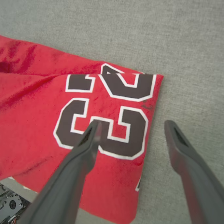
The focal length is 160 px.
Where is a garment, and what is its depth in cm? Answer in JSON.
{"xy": [30, 120], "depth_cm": 15.7}
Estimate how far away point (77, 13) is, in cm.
19.8
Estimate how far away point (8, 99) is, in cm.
16.1
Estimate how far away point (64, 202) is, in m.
0.06
